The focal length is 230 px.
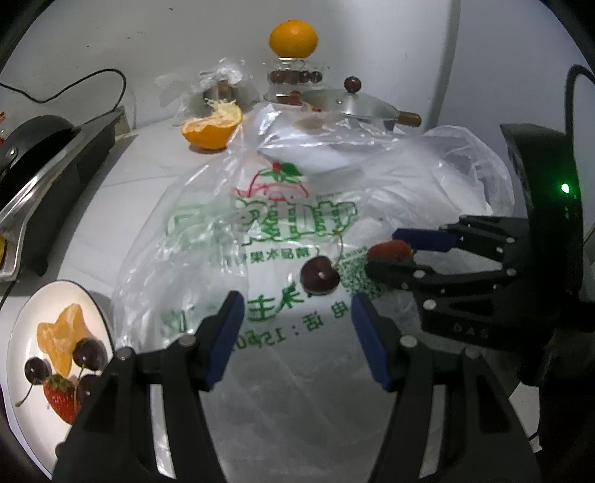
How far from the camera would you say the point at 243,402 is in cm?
11.3

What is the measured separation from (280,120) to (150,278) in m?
0.14

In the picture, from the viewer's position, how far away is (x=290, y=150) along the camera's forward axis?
154 mm

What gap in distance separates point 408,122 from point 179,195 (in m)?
0.39

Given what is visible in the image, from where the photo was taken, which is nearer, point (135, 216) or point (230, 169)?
point (230, 169)

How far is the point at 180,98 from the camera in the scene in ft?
1.41

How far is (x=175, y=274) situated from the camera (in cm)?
14.7

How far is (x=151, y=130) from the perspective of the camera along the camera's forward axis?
39.9 centimetres

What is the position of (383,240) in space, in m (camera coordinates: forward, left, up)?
(0.206, -0.084, -0.001)

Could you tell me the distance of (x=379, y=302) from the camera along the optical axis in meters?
0.17

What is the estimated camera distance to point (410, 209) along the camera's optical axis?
0.19 metres

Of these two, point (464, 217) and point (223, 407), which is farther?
point (464, 217)

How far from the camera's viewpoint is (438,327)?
0.09 meters

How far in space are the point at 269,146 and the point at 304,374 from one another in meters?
0.15

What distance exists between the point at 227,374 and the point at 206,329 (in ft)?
0.21

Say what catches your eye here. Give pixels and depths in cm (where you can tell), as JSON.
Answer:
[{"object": "half orange", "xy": [209, 128], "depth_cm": 26.9}, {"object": "whole orange", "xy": [293, 37]}, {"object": "white plate", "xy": [14, 334]}, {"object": "dark cherry", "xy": [319, 275], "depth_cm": 15.7}]

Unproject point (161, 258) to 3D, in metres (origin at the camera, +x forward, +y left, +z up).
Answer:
(0.137, 0.092, -0.013)

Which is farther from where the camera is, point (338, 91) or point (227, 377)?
point (338, 91)
